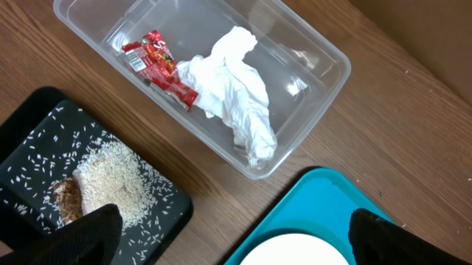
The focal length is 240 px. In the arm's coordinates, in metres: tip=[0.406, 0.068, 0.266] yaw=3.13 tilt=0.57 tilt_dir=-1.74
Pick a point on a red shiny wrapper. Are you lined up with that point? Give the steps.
Red shiny wrapper: pixel (151, 61)
Going straight down, the gripper lands at: (217, 174)
Error right in the image ≈ -0.098 m
Error up in the image ≈ 0.161 m
Image right, in the arm's axes = (cos(yaw), sin(yaw)) = (cos(3.13), sin(3.13)) = (-1.000, 0.012)
Image up, in the arm's axes = (-sin(yaw), cos(yaw)) = (-0.012, -1.000)
Move = error right × image right + error up × image up = -0.098 × (-1.000, 0.012) + 0.161 × (-0.012, -1.000) = (0.096, -0.162) m
Target = tip + move = (0.406, 0.068) + (0.096, -0.162) = (0.502, -0.094) m
Distance to move = √(0.096² + (-0.162)²) = 0.188 m
Lined up (within 0.02 m)? 0.188 ≥ 0.02, so no
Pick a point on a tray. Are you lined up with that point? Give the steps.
Tray: pixel (313, 210)
Going straight down, the gripper lands at: (217, 174)
Error right in the image ≈ 0.149 m
Error up in the image ≈ -0.055 m
Image right, in the arm's axes = (cos(yaw), sin(yaw)) = (cos(3.13), sin(3.13)) = (-1.000, 0.012)
Image up, in the arm's axes = (-sin(yaw), cos(yaw)) = (-0.012, -1.000)
Move = error right × image right + error up × image up = 0.149 × (-1.000, 0.012) + (-0.055) × (-0.012, -1.000) = (-0.148, 0.057) m
Target = tip + move = (0.406, 0.068) + (-0.148, 0.057) = (0.258, 0.125) m
Distance to move = √((-0.148)² + 0.057²) = 0.159 m
Lined up (within 0.02 m)? 0.159 ≥ 0.02, so no
